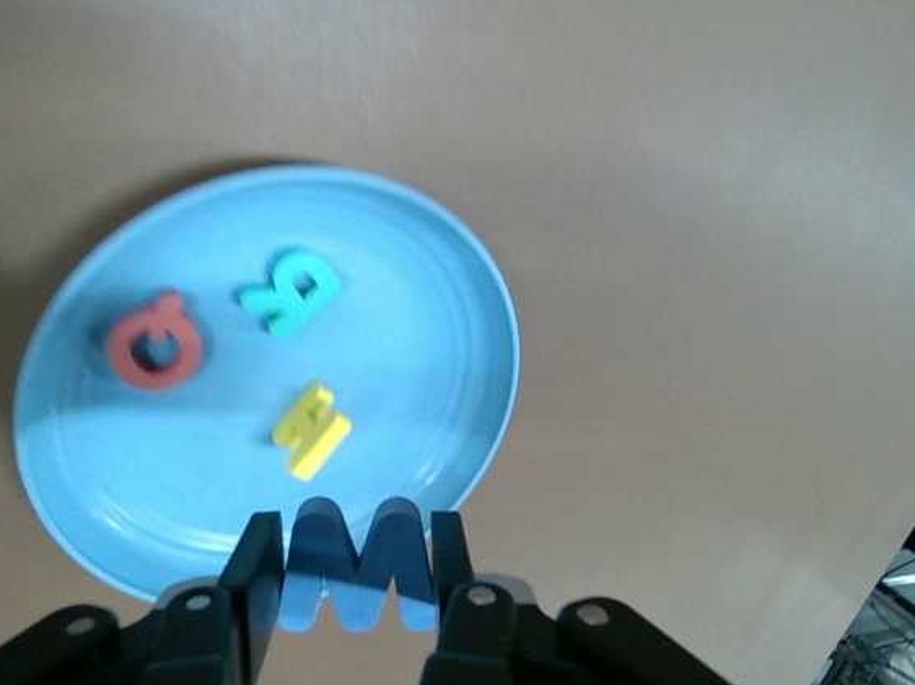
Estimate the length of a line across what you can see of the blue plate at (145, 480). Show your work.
True size ≈ 18.7 cm
Edge pixels: (16, 432), (509, 304)
Size in the image = sqrt((509 - 16)^2 + (432 - 304)^2) = 509 px
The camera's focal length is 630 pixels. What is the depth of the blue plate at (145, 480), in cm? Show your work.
Depth = focal length * true size / size in the image = 630 * 18.7 / 509 = 23.1 cm
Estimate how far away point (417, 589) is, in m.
0.146
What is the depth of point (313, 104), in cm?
22.4
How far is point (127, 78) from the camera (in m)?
0.199
